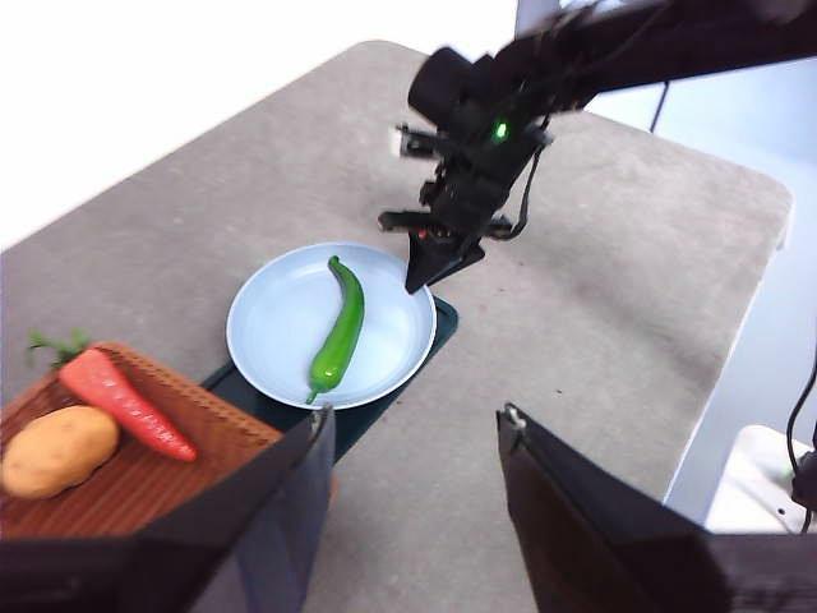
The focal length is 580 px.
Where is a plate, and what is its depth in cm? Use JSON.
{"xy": [285, 309], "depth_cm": 64.4}
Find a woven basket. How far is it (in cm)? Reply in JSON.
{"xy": [141, 484], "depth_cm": 51.3}
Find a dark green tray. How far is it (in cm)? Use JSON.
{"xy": [225, 382], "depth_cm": 58.7}
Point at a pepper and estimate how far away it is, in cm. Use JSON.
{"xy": [329, 363], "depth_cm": 57.0}
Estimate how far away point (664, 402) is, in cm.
58.6
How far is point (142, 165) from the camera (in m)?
0.826
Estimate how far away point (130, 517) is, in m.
0.494
